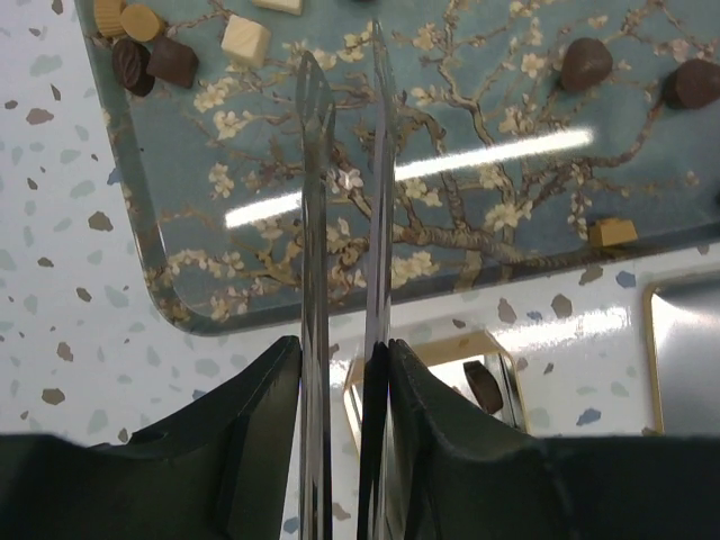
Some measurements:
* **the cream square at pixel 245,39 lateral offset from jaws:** 0.071 m to the left
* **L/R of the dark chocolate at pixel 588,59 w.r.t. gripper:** Right
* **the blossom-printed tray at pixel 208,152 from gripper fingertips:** 0.227 m
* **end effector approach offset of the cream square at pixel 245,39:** 0.228 m
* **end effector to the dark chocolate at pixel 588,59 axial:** 0.202 m
